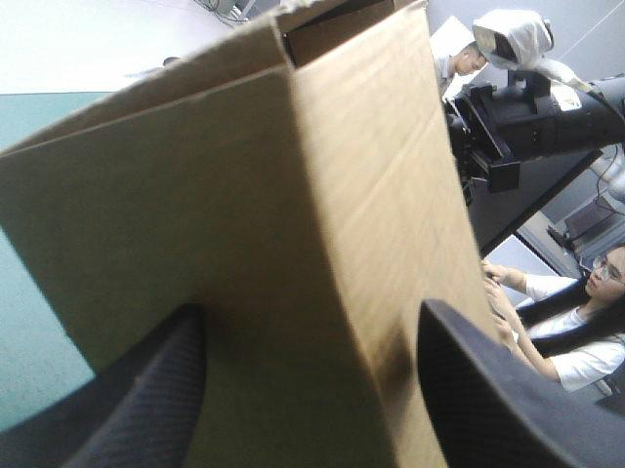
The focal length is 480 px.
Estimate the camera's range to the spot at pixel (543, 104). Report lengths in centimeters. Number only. 34.7
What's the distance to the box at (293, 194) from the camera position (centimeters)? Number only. 9.3
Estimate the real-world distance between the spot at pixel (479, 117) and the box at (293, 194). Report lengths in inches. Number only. 10.8
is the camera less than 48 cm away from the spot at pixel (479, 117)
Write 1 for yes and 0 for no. 1
